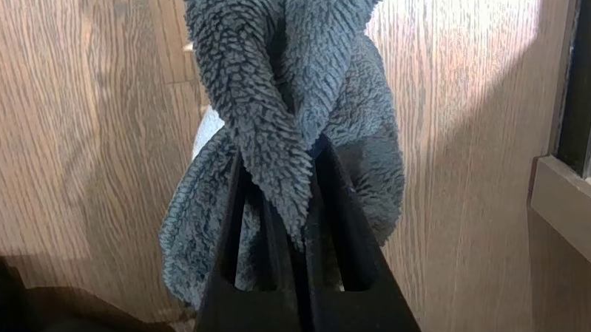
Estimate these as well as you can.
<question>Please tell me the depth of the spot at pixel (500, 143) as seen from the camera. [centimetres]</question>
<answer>roughly 52.1 centimetres</answer>
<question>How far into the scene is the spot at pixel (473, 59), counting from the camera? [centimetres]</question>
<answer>roughly 48.4 centimetres</answer>
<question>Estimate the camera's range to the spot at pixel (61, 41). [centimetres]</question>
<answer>roughly 42.9 centimetres</answer>
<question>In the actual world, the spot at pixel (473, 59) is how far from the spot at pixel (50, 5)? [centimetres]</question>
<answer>roughly 40.5 centimetres</answer>
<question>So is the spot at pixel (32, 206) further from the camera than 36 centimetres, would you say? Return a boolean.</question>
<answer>true</answer>
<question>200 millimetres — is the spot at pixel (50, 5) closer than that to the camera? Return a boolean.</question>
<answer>false</answer>
